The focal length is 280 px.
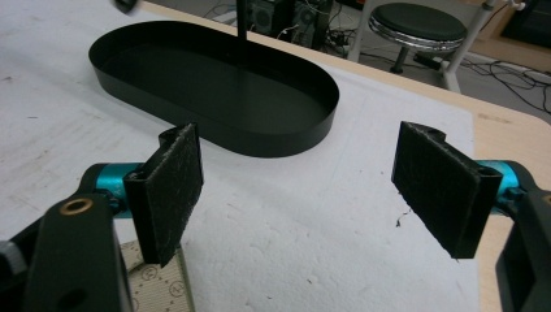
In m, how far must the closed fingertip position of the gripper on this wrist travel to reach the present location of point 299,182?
0.135

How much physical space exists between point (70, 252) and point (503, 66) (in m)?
2.619

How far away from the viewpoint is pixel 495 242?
223mm

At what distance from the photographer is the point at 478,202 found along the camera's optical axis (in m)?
0.072

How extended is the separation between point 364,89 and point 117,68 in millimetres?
313

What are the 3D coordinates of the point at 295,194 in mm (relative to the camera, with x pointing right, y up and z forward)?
(17, -32, 236)

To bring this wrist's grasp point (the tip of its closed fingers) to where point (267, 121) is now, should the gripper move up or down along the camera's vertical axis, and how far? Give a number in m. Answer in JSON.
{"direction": "up", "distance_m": 0.043}

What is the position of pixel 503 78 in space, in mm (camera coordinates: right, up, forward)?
(1509, 509, 1851)

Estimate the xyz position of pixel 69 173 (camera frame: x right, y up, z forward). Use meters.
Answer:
(-0.169, -0.015, 0.230)

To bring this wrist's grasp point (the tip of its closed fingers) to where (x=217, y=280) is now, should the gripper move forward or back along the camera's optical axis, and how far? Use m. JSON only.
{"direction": "forward", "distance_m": 0.070}

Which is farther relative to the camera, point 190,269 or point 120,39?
point 120,39

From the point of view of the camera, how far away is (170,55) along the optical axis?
38.0 cm

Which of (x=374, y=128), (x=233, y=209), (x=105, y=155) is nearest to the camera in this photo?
(x=233, y=209)

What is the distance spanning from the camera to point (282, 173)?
0.251 metres

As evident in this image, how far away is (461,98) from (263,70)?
0.287 meters

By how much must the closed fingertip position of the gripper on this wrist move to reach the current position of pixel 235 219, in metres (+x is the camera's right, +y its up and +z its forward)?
(-0.039, -0.042, 0.102)

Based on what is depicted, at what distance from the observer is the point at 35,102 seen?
0.952 ft

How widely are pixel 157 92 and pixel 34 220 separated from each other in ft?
0.562

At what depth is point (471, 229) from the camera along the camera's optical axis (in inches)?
2.95

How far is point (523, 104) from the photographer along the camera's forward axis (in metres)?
1.642

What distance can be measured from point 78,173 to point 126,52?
209mm

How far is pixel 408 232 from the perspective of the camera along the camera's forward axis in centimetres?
22.0

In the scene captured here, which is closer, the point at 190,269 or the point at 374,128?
the point at 190,269

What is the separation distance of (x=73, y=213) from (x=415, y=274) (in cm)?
20.8

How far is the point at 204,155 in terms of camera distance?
258mm

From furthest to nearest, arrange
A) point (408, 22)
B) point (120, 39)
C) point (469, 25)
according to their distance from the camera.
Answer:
point (469, 25) > point (408, 22) > point (120, 39)

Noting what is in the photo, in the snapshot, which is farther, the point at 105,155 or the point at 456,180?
the point at 105,155
